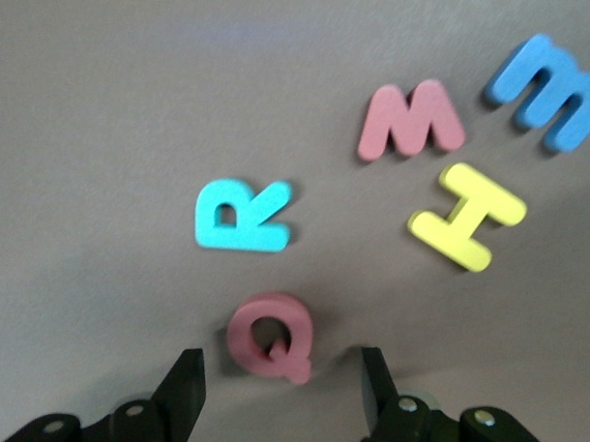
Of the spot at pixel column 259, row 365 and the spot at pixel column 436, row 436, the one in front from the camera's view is the spot at pixel column 436, row 436.
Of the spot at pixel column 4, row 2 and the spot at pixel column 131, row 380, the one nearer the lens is the spot at pixel column 4, row 2.
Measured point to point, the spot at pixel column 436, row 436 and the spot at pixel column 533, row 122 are 10.4 centimeters apart.
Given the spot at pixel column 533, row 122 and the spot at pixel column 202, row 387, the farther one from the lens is the spot at pixel column 202, row 387.
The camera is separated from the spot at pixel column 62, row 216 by 15.9 centimeters.
